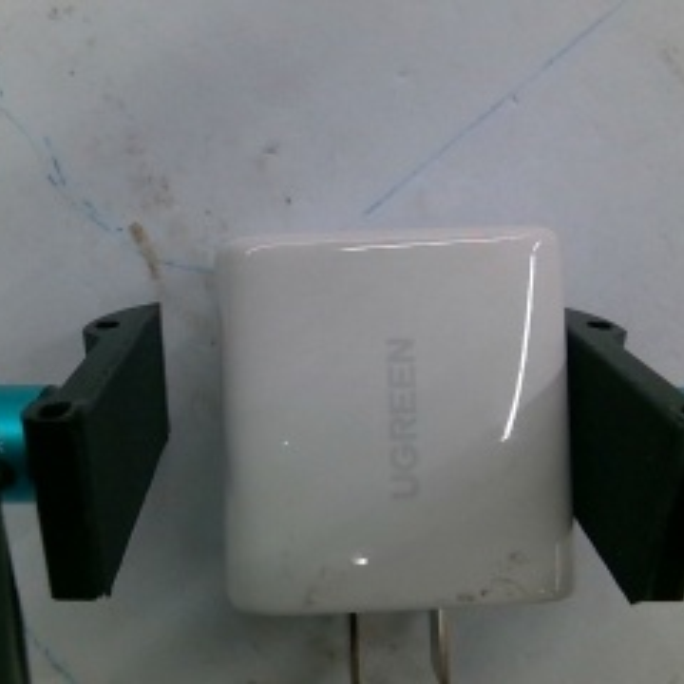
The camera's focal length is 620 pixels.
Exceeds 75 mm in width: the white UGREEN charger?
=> No.
